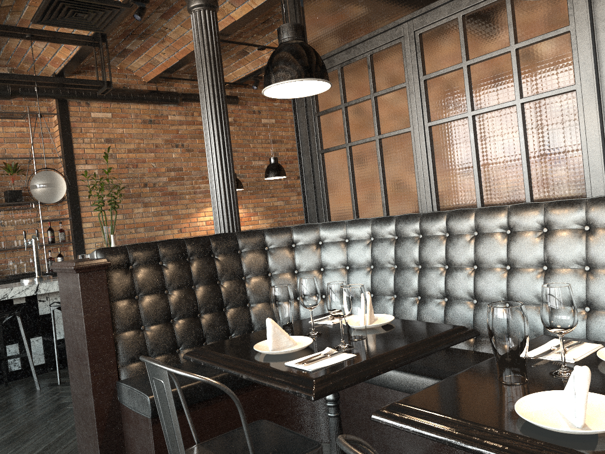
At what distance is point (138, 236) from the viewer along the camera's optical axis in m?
7.58

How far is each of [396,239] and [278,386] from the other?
1640mm

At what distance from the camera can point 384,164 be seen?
375 centimetres

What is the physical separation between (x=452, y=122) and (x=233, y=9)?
11.0ft

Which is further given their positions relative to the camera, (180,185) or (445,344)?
(180,185)

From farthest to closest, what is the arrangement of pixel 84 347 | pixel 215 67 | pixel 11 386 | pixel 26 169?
pixel 26 169 → pixel 11 386 → pixel 215 67 → pixel 84 347

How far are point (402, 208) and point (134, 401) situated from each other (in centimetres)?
211

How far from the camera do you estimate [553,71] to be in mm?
2767

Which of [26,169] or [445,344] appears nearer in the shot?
[445,344]

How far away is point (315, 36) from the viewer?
4182mm

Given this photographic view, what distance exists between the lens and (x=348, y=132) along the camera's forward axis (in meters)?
4.00

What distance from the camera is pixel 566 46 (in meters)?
2.70

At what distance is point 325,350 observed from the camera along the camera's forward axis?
1.91m

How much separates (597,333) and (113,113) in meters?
6.90

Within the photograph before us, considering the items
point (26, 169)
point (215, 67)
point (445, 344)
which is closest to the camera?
point (445, 344)

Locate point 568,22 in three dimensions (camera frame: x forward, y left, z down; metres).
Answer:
(2.69, -1.36, -1.05)

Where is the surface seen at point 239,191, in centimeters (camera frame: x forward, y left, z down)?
(869, 104, -58)

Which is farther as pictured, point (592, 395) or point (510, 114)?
point (510, 114)

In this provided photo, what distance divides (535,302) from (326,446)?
1346 millimetres

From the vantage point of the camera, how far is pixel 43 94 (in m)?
6.67

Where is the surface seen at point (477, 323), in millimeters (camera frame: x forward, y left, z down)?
(2627, -876, 481)

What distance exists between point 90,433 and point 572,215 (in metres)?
2.64

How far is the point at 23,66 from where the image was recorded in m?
6.98
